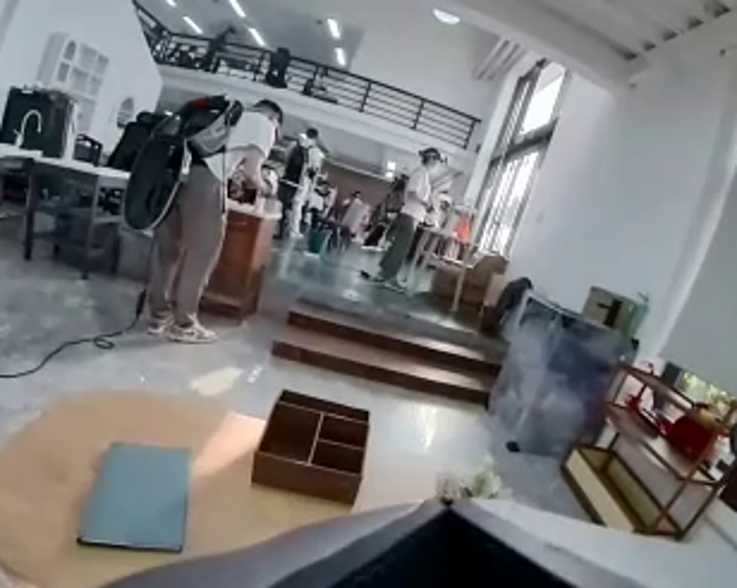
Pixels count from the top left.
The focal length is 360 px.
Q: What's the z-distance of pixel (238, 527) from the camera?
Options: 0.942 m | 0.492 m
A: 0.492 m
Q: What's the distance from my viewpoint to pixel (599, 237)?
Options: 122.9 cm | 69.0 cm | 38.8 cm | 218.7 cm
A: 218.7 cm
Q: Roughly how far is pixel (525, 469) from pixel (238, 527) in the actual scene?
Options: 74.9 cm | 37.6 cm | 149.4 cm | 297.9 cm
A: 149.4 cm
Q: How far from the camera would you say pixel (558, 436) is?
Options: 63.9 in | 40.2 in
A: 63.9 in
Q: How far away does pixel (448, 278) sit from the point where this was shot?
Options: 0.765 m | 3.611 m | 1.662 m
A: 3.611 m
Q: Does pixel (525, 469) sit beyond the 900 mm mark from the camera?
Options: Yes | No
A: Yes
